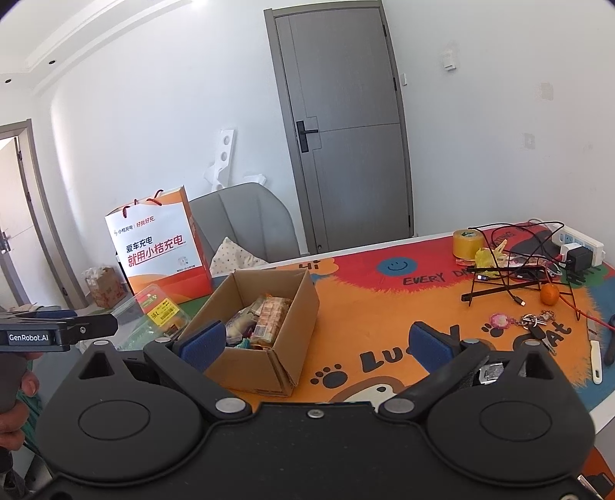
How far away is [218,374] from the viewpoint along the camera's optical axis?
36.4cm

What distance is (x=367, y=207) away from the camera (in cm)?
220.6

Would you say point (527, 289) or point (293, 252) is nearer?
point (527, 289)

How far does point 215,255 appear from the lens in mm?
1073

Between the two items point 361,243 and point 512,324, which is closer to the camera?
point 512,324

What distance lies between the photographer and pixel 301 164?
2.048m

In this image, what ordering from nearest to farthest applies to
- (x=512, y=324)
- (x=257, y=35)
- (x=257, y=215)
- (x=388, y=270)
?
(x=512, y=324)
(x=388, y=270)
(x=257, y=215)
(x=257, y=35)

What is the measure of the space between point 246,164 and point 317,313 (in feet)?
5.708

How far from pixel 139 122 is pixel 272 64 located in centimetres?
113.5

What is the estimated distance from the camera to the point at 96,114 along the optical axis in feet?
5.542

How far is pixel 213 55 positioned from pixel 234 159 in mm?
848

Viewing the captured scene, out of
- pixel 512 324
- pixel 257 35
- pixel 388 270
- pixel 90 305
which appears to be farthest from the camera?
pixel 90 305

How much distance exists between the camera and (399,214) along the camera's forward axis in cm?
224.1

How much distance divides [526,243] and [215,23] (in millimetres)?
2333

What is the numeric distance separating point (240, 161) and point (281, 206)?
104.8 centimetres

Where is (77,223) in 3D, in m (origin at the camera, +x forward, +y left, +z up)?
(2.055, 2.317, 0.294)

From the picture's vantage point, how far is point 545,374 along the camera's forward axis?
0.201ft

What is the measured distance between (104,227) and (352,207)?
7.307 feet

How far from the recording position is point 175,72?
1665mm

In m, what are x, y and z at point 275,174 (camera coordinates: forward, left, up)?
(2.065, 0.298, 0.587)

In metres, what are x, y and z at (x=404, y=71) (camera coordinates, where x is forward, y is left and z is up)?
(1.639, -0.613, 1.267)

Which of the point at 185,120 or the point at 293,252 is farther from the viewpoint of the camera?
the point at 185,120

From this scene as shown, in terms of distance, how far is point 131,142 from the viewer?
184.4 cm
